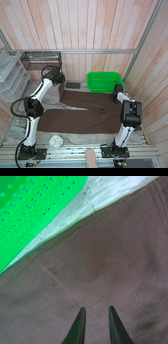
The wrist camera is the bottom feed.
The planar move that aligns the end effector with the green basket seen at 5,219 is 0.070 m left and 0.080 m up.
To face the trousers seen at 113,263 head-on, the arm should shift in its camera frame up.
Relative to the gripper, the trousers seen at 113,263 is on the right.
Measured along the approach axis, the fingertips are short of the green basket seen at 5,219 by 0.018 m.
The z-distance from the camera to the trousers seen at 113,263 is 0.123 m.
